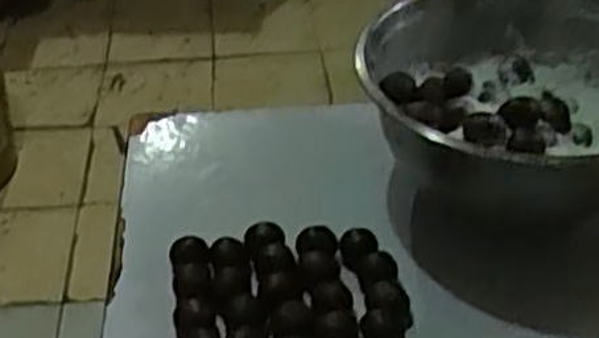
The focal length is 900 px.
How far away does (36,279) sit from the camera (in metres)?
1.81

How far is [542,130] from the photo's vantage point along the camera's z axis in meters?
0.86

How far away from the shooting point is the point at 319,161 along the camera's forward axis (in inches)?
34.12

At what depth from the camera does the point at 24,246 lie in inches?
72.91

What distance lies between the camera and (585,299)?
0.89m

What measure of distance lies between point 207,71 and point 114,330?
5.763 feet

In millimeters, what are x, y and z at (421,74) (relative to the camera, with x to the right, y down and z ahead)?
(130, -101, 963)

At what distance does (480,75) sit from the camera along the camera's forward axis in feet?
3.13

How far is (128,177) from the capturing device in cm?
90.7

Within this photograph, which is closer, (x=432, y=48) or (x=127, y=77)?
(x=432, y=48)

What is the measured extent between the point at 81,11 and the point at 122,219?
160.2 centimetres

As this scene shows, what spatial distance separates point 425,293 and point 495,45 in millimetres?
335

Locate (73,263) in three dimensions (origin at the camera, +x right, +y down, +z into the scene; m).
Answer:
(-0.465, 0.194, 1.835)

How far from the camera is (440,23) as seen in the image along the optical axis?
3.122 feet

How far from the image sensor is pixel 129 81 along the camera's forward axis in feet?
7.69

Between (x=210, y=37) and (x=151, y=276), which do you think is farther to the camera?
(x=210, y=37)

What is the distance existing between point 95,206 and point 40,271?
18.0cm

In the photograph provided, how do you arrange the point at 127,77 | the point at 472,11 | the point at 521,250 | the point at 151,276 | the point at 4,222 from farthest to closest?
the point at 127,77, the point at 4,222, the point at 472,11, the point at 521,250, the point at 151,276

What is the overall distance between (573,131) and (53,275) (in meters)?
1.21

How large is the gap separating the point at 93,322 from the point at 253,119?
0.96 meters

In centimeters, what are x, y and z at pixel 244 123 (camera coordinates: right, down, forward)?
(-5.7, -4.8, 93.7)

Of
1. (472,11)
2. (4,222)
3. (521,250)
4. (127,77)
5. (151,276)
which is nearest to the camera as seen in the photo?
(151,276)

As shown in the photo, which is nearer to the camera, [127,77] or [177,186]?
[177,186]
